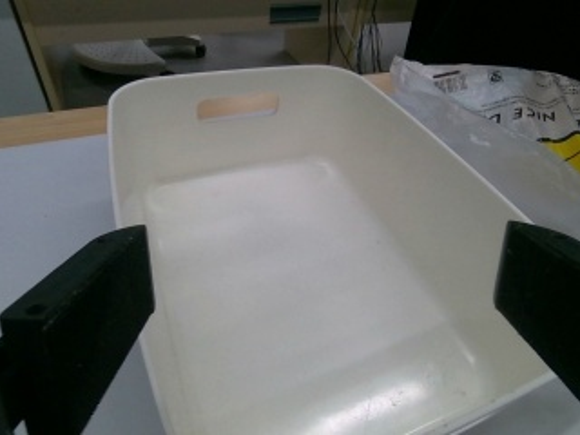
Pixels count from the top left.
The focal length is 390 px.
d(the surface at (486, 410), the tub at pixel (116, 136)): 23.9cm.
the surface at (437, 354) depth (from camera): 25.2cm.
farther item, the tub at pixel (116, 136) vs the surface at (486, 410): The tub at pixel (116, 136).
Euclidean the surface at (437, 354)–the surface at (191, 31): 143.7cm.
the surface at (189, 165) depth from viewpoint: 34.3cm.
true distance the surface at (314, 365) to the surface at (526, 198): 28.6cm.
the surface at (314, 365) depth (from camera): 23.9cm.
est. distance the surface at (570, 376) to the surface at (189, 165): 31.1cm.
